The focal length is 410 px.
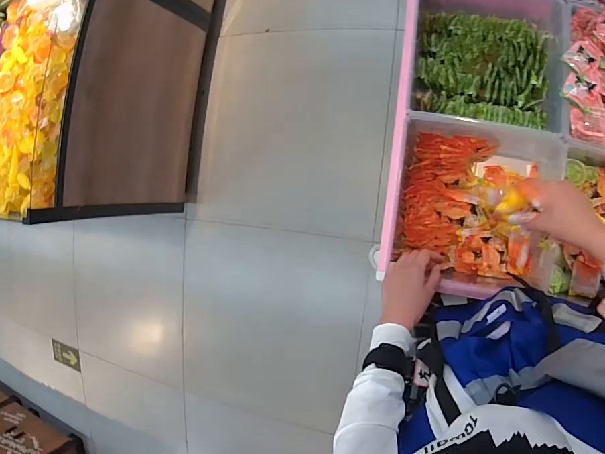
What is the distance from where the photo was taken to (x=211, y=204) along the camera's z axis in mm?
1665

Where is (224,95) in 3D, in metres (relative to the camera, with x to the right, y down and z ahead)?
(-0.328, -0.550, 1.628)

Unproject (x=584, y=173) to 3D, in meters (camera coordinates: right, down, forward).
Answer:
(0.455, -0.106, 0.558)

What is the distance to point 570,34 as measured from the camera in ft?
1.66

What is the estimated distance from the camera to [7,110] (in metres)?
1.07

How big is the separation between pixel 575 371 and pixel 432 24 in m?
0.64

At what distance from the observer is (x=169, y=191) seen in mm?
1500

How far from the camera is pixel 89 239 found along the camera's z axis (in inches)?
76.79

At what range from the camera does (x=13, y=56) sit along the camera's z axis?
3.437 feet

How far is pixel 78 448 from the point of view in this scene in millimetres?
2079

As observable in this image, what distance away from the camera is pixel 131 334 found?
1.84 metres

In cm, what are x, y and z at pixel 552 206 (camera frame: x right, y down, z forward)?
(30.7, -3.6, 44.2)

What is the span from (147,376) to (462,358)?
1783mm

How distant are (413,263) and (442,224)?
14.7 centimetres

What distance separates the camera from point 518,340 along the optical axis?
14.31 inches
